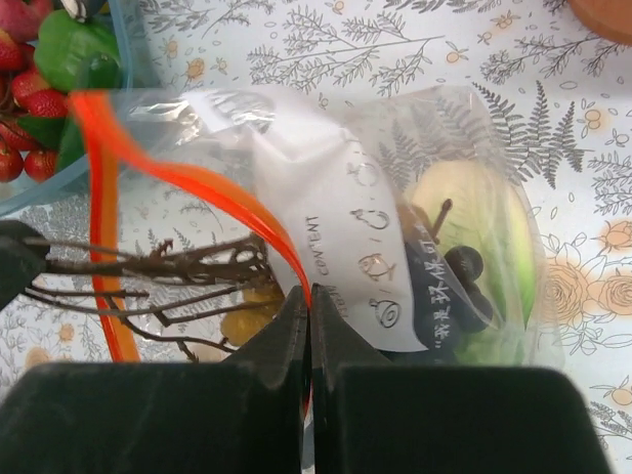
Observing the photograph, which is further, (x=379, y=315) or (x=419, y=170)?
(x=419, y=170)

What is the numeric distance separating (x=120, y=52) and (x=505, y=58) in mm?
295

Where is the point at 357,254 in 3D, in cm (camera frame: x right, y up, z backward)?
(1.5, -0.6, -14.6)

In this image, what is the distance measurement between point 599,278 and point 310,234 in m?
0.232

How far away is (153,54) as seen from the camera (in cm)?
40.1

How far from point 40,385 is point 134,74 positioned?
0.356 metres

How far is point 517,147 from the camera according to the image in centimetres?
29.0

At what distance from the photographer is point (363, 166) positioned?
0.153 m

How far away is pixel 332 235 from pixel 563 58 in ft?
0.825

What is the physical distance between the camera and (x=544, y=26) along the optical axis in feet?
0.946

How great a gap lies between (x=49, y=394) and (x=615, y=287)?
1.057 ft

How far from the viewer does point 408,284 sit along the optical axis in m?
0.149

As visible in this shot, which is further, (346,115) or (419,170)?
(346,115)

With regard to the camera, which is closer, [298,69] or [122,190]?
[298,69]

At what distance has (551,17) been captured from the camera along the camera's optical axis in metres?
0.287

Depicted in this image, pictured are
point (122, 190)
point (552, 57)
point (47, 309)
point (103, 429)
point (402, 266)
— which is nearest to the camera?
point (103, 429)

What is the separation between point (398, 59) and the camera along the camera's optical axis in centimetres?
32.1

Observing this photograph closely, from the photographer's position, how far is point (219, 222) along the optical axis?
0.366 meters

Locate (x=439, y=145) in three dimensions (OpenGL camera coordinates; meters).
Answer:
(0.093, 0.068, -0.302)

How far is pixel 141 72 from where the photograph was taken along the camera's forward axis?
0.358m

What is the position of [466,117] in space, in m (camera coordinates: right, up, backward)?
(0.112, 0.089, -0.301)

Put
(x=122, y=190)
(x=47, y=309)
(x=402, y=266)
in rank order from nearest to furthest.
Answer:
(x=402, y=266), (x=122, y=190), (x=47, y=309)

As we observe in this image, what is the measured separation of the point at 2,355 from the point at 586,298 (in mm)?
578
